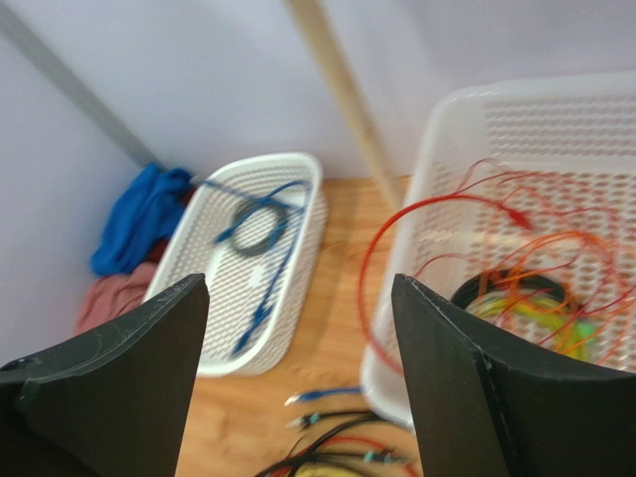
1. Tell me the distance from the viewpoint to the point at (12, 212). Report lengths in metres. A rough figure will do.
About 0.66 m
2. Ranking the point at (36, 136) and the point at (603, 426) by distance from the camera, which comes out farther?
The point at (36, 136)
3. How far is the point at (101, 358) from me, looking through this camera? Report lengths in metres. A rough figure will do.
About 0.08 m
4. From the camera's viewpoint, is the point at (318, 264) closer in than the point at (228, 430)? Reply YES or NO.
NO
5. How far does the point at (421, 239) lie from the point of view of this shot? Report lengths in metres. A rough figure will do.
About 0.46 m
